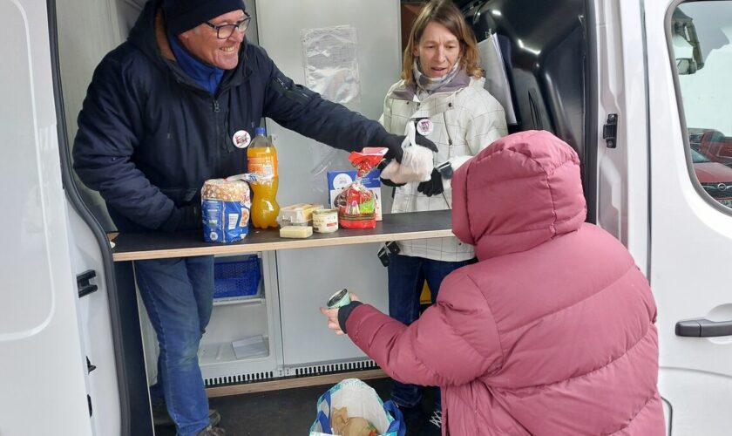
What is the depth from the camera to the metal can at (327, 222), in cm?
167.5
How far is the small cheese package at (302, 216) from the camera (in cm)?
166.1
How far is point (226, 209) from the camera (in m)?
1.554
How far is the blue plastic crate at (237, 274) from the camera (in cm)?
266.8
